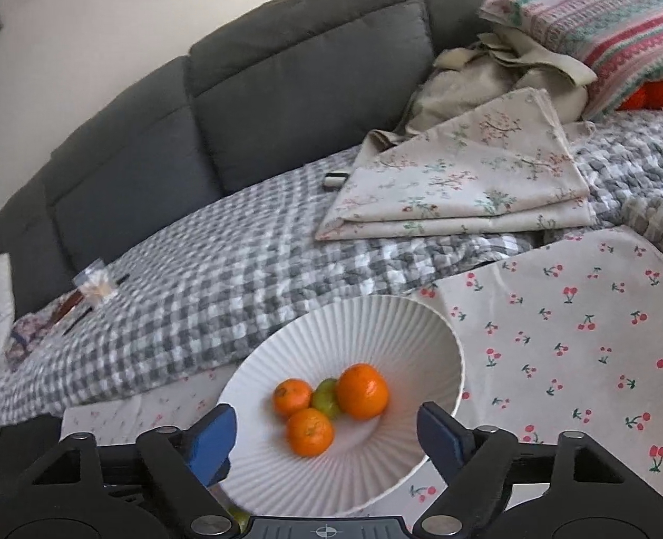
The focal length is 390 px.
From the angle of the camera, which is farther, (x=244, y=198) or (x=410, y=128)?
(x=244, y=198)

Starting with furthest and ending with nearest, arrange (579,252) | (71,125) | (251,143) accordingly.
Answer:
(71,125) → (251,143) → (579,252)

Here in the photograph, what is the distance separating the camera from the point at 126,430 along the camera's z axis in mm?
427

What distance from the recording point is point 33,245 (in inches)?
40.57

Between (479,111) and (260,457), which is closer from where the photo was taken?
(260,457)

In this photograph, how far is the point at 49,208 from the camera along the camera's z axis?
1026 mm

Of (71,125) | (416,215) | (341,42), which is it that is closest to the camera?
(416,215)

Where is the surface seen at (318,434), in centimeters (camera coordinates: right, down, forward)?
(-0.9, 12.0, 27.0)

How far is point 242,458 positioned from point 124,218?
0.887 metres

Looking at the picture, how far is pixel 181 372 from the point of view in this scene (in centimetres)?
44.8

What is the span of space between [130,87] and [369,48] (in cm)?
70.5

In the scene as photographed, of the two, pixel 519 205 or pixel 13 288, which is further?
pixel 13 288

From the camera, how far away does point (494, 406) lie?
255 mm

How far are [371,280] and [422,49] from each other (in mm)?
598

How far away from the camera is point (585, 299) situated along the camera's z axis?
10.79 inches

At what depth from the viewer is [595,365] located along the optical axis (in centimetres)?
23.0

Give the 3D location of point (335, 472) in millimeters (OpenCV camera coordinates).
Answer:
(3, 142, 251)

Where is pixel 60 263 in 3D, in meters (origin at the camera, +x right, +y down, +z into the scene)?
(-0.862, -0.045, 1.047)

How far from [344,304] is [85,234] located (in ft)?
3.213

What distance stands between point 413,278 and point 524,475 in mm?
313

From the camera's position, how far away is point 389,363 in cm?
31.8

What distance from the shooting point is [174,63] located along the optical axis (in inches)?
36.98

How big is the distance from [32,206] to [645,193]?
4.978ft
